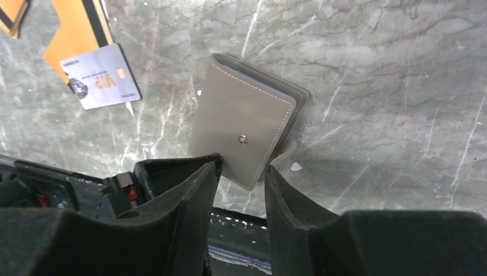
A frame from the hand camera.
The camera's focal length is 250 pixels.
The physical width of the grey-taupe card holder comes out to 8 centimeters.
Relative to the camera, the silver VIP card located at 102,83 sits at a depth of 25 centimeters.
The distance between the lens and the gold-orange credit card located at 83,34 is 23 centimeters.
Along the camera's viewing axis, the grey-taupe card holder is 19 centimeters out.
